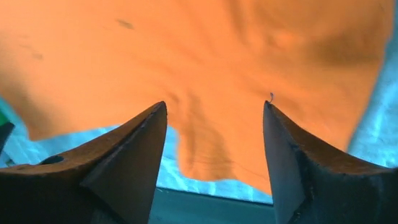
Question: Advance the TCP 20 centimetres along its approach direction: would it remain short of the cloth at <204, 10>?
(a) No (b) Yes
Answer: a

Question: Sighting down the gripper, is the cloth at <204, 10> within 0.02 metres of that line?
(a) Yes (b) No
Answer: a

